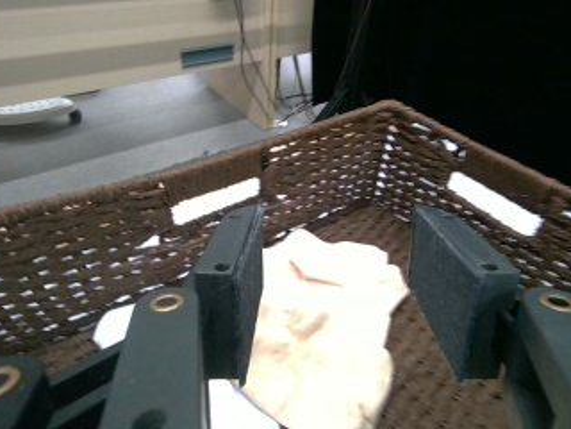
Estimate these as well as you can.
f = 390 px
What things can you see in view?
Woven basket, crumpled cream item, white item, gripper fingers, beige furniture, cables
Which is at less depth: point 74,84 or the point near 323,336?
the point near 323,336
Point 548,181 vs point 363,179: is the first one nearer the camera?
yes
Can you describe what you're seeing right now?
My two dark gripper fingers are reaching into a brown woven basket that holds a crumpled cream-coloured item and something white, with a beige piece of furniture and grey floor behind.
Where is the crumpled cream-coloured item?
It is inside the brown woven basket, next to something white.
